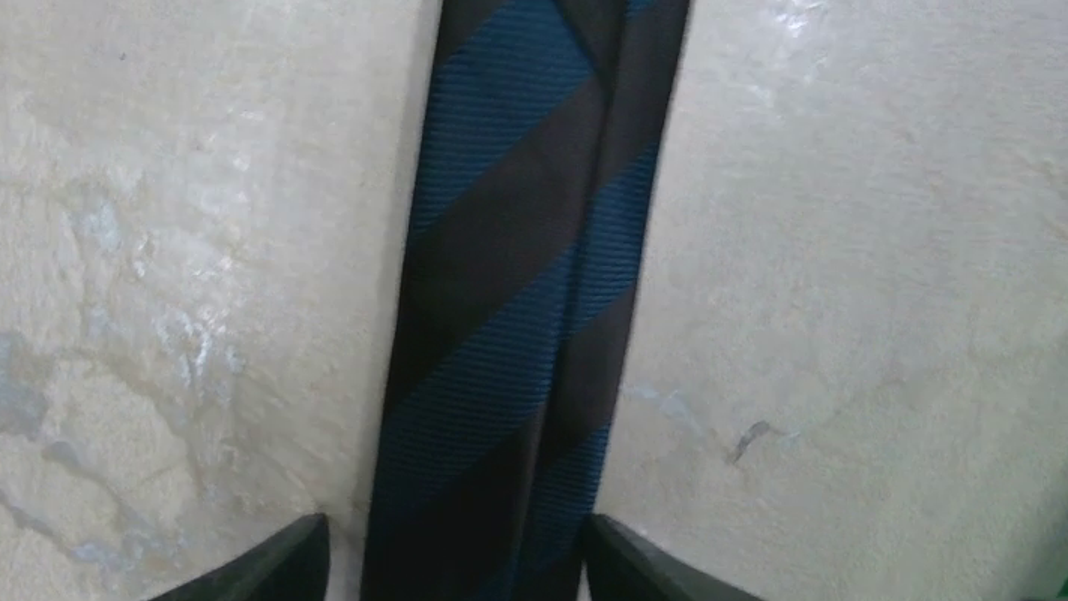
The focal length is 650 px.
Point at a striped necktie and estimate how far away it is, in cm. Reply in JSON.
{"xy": [555, 63], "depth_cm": 12.8}
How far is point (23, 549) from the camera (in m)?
0.155
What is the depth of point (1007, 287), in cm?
14.1
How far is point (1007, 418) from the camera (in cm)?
14.7
